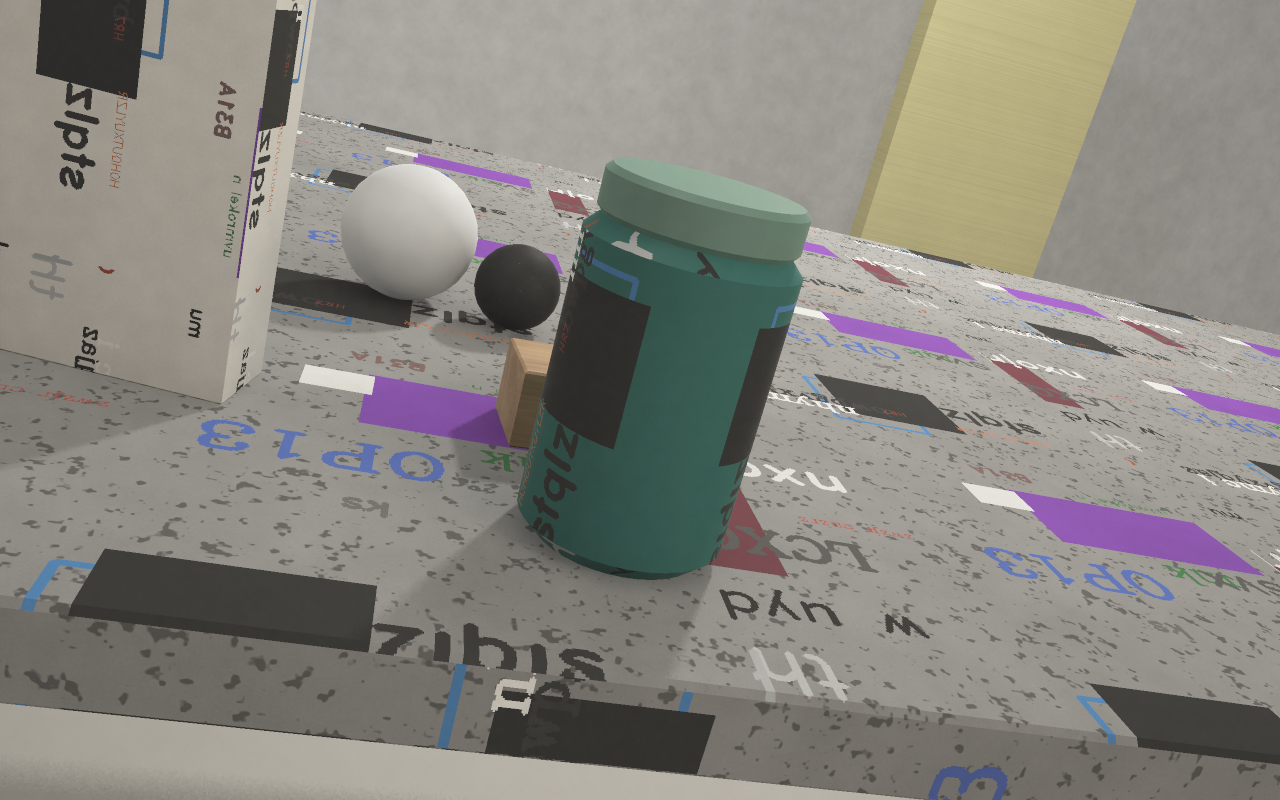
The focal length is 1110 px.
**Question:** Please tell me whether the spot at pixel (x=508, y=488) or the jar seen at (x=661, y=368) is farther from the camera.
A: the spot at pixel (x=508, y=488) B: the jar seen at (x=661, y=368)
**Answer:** A

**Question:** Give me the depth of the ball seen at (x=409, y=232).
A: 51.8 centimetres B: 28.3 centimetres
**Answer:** A

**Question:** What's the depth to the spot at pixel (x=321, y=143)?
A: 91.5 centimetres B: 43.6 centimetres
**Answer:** A

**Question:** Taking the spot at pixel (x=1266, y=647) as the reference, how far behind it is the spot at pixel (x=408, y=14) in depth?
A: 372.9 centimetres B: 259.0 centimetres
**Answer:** B

